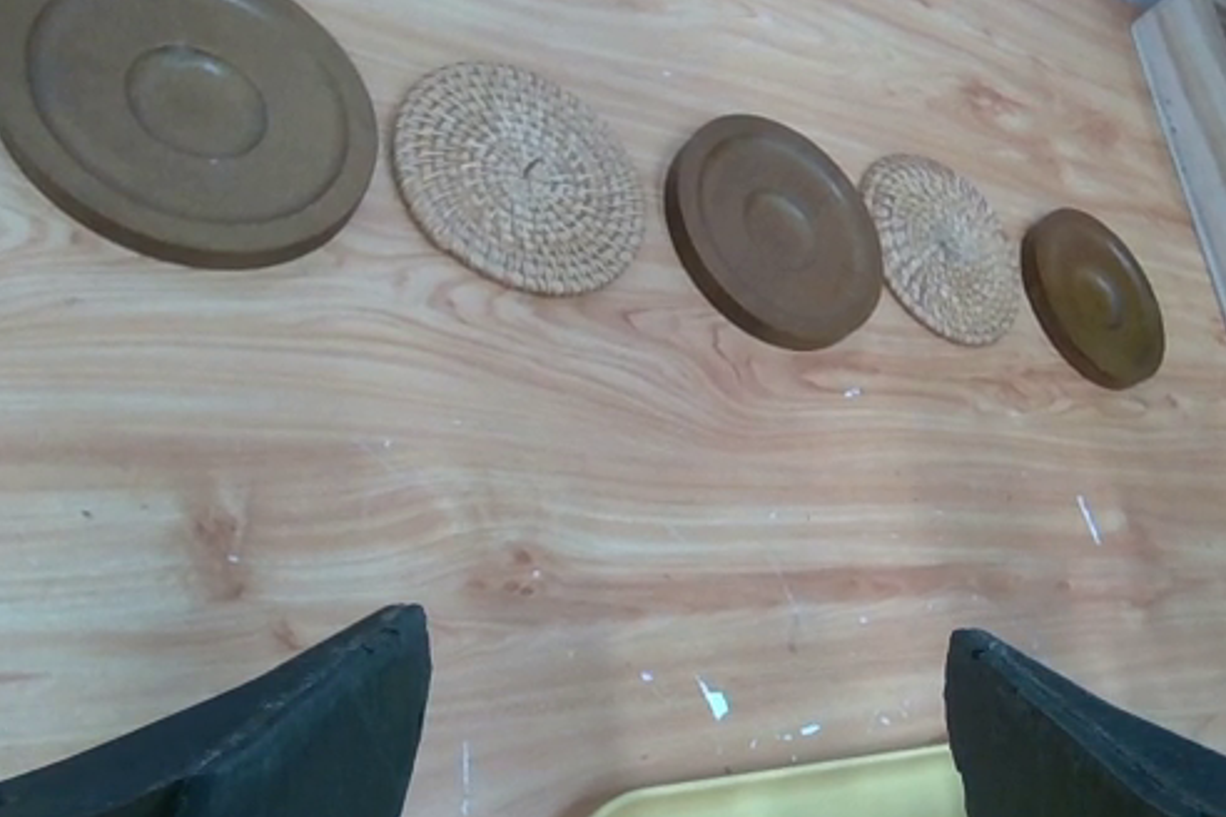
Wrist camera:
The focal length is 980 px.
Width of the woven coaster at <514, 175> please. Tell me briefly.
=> Looks like 0.096 metres.
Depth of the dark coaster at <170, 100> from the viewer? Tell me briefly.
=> Depth: 0.297 metres.
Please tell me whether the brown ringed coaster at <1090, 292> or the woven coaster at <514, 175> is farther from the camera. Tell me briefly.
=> Probably the brown ringed coaster.
